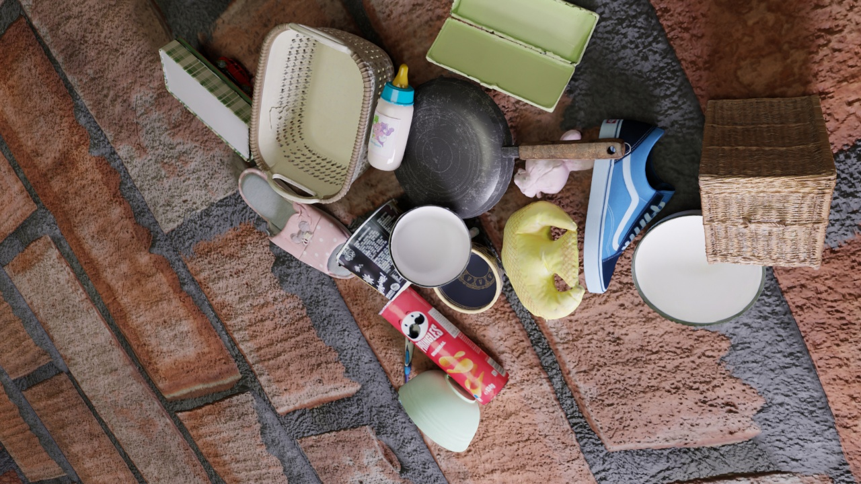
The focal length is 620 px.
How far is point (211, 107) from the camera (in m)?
0.994
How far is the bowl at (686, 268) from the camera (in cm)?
78.8
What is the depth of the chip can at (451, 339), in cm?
102.3
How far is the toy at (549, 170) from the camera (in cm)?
83.6
